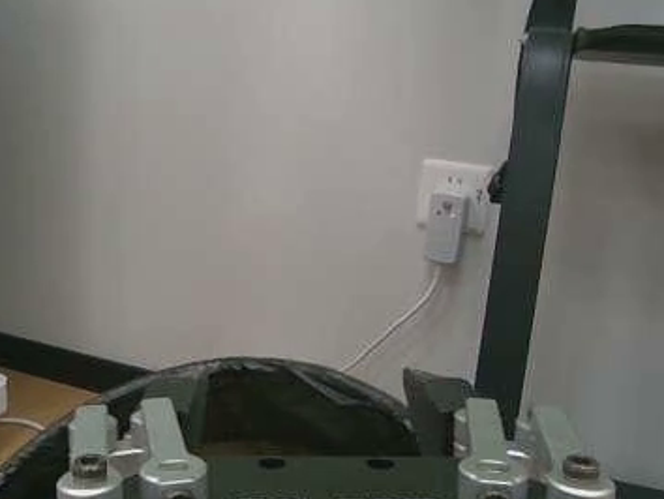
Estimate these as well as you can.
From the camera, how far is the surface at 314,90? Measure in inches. 37.4
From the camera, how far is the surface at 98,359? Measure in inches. 45.0
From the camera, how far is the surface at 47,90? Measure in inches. 42.0
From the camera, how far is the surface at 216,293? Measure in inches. 41.6
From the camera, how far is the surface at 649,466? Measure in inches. 36.5
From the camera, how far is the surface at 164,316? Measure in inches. 43.0
